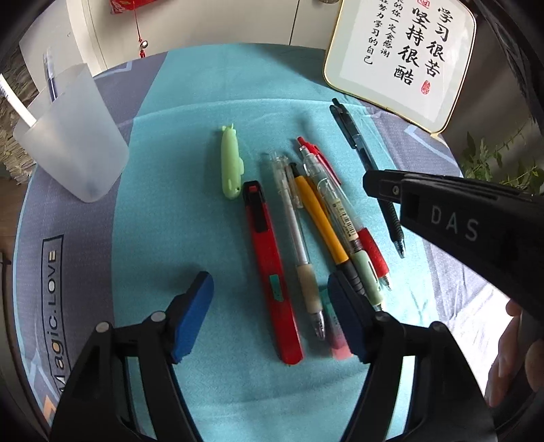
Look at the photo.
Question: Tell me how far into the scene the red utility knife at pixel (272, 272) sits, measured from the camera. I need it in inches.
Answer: ~4.8 inches.

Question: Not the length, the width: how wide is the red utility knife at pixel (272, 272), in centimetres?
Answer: ~1.4 centimetres.

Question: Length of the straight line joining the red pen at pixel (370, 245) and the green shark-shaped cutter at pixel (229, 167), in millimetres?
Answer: ~112 millimetres.

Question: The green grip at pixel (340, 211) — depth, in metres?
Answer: ~0.138 metres.

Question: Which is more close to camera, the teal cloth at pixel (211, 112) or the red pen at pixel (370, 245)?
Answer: The red pen.

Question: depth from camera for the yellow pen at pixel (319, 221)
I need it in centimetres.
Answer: ~14.0 centimetres.

